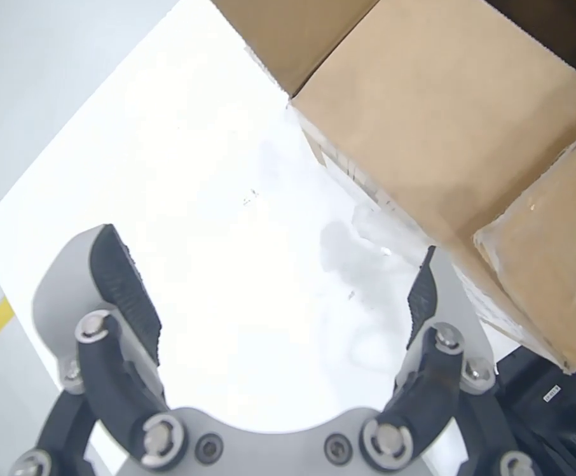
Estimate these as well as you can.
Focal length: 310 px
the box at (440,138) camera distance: 17.8 cm
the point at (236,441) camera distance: 6.0 cm
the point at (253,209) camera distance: 37.5 cm
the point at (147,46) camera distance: 40.7 cm
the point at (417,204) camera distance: 18.2 cm
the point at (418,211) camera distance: 18.2 cm
